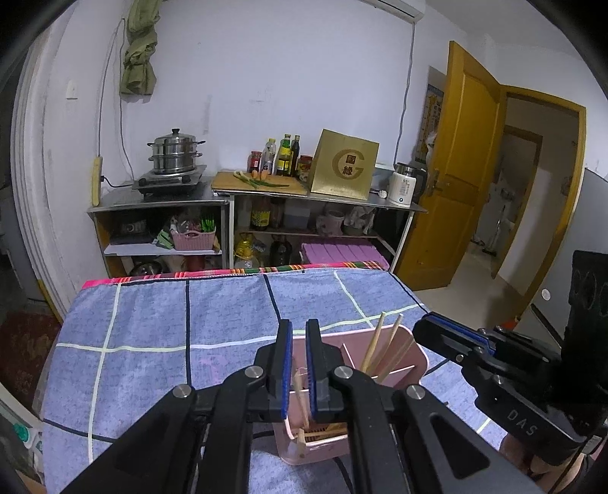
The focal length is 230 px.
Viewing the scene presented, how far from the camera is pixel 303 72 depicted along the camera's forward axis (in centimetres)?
107.2

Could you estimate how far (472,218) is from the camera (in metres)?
1.555

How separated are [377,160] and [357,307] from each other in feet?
4.576

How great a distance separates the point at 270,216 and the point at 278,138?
19.79 inches

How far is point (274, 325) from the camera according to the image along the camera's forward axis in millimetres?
393

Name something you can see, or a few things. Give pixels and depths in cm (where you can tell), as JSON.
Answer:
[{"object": "blue checked cloth", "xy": [151, 323], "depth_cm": 33.7}, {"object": "pink utensil holder", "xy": [412, 344]}]

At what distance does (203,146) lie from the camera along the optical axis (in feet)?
3.927

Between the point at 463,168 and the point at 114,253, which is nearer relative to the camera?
the point at 114,253

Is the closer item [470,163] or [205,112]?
[205,112]

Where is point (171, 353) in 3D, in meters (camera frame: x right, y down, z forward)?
(-0.200, 0.135, 0.303)

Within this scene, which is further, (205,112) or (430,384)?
(205,112)

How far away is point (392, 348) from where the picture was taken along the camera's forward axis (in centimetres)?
24.5

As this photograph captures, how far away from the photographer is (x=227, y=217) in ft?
3.362

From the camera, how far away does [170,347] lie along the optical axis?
0.311m

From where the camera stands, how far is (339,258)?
4.595ft

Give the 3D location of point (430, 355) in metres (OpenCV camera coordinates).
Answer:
(0.243, 0.168, 0.369)

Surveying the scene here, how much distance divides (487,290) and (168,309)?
2.893m

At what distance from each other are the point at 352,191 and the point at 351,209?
400mm
